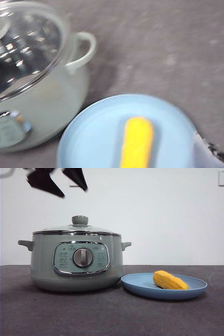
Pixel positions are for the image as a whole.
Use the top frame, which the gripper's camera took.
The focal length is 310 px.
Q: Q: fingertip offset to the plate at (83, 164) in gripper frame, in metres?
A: 0.007 meters to the left, 0.197 meters down, 0.266 meters forward.
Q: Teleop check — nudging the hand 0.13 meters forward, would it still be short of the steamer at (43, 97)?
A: Yes.
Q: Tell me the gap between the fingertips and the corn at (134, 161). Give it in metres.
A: ~0.285 meters.
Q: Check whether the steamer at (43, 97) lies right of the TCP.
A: No.
